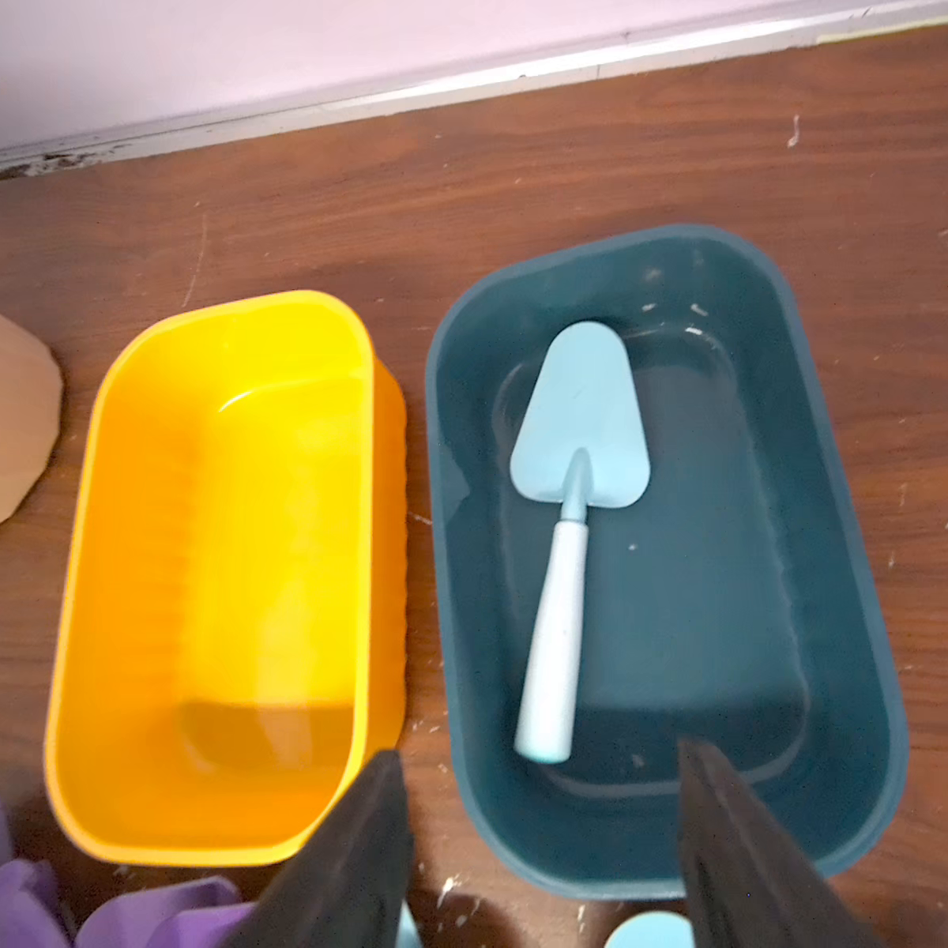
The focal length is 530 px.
Operator: Along the direction of approach, how far does the yellow box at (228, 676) lie ahead of the tips (cm)? Format: JSON
Robot: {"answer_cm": 16.3}
Operator: How far is the fingertip position from the shovel (cm)? Format: JSON
Robot: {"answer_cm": 19.0}
Operator: The gripper needs to line up with the yellow box; what side-to-side move does that take (cm)? Format: JSON Count right as positive.
Robot: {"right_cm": -16.5}
